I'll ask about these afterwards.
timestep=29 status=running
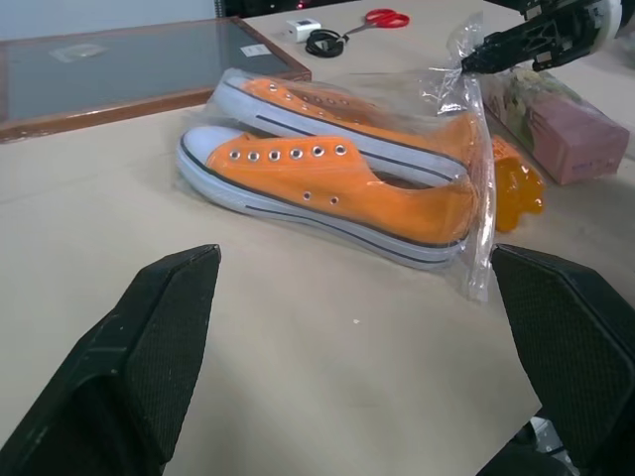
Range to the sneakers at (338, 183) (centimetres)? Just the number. 27.9
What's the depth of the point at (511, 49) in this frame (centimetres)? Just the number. 32.9
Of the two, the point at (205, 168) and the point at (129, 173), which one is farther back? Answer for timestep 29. point at (129, 173)
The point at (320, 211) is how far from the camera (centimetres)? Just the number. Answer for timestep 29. 29.1
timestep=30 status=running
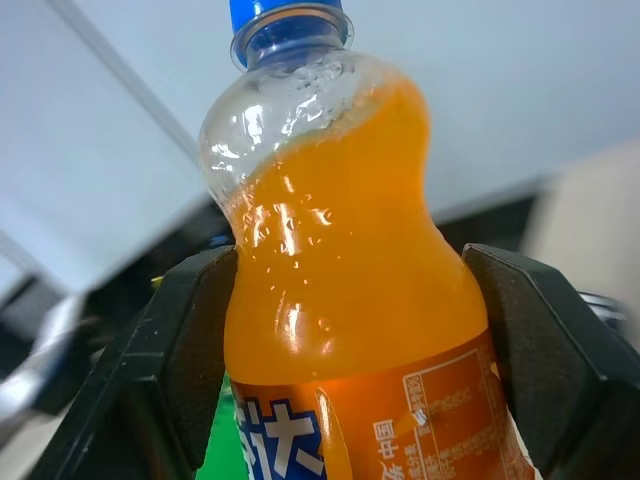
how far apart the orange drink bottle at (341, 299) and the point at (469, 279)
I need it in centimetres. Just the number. 2.8
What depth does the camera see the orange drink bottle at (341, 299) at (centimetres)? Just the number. 7.9
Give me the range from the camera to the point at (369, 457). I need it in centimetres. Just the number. 6.9
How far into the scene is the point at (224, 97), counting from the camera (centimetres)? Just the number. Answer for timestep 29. 34.4
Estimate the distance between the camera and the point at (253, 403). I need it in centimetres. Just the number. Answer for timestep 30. 7.7
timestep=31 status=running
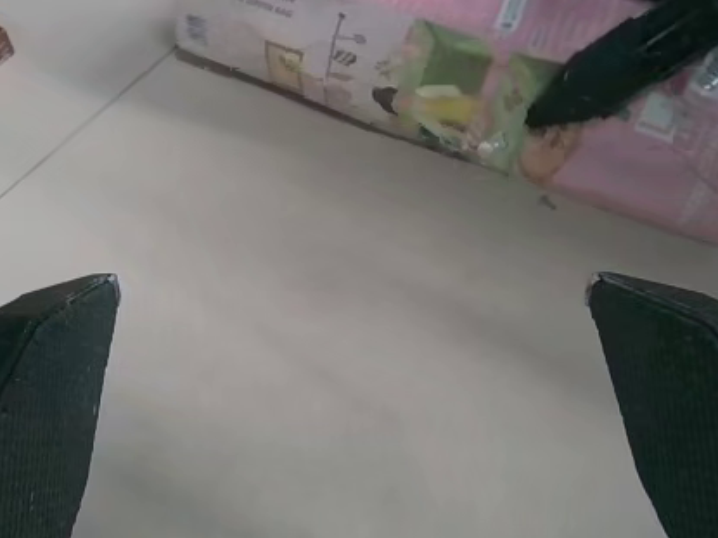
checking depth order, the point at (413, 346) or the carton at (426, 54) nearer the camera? point at (413, 346)
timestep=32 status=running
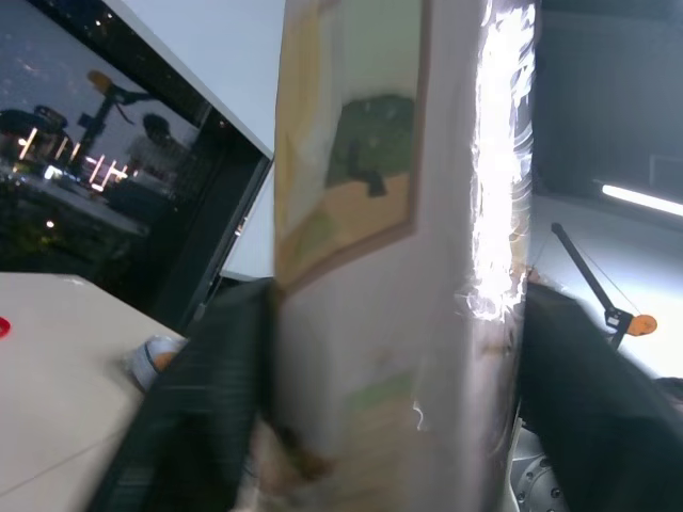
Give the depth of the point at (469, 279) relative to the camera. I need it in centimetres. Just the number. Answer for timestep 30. 8.3
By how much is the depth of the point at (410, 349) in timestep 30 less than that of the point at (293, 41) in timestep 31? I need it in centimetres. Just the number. 22.9
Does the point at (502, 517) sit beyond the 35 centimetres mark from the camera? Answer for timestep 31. no
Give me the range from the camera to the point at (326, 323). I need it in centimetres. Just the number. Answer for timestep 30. 7.7
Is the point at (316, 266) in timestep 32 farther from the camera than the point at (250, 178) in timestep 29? no
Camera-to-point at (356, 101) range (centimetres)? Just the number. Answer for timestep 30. 8.7
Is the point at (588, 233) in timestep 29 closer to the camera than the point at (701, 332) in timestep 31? no
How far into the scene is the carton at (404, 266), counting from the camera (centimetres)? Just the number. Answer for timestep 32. 6.4
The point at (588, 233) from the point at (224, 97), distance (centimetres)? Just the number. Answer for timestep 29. 33.1
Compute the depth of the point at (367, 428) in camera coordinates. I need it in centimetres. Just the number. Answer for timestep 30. 7.0
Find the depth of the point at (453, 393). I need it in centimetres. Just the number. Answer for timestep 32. 6.4
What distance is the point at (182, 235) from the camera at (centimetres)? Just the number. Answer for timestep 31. 26.9
